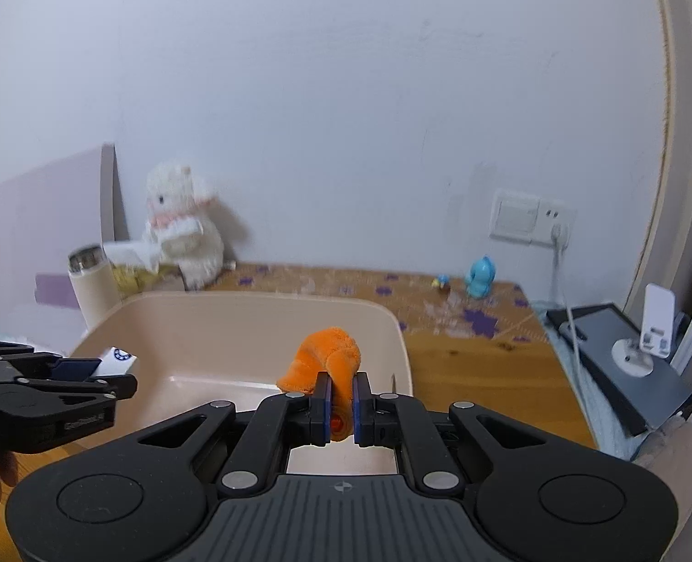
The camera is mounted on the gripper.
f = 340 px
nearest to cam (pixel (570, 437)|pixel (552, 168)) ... pixel (570, 437)
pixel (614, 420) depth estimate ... 0.383 metres
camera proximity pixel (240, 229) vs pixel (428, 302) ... pixel (428, 302)
